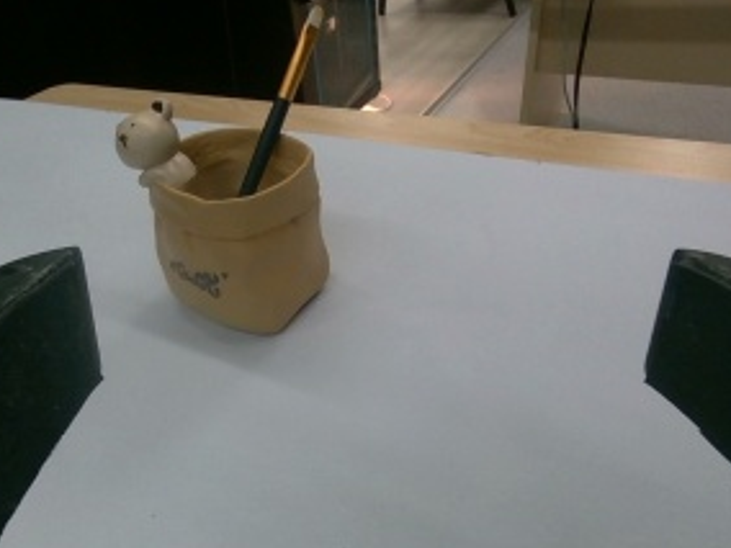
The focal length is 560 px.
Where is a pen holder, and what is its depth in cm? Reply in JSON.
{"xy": [240, 250], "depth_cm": 23.8}
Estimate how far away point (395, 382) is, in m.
0.24
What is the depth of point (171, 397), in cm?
24.7
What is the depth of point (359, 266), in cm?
30.9
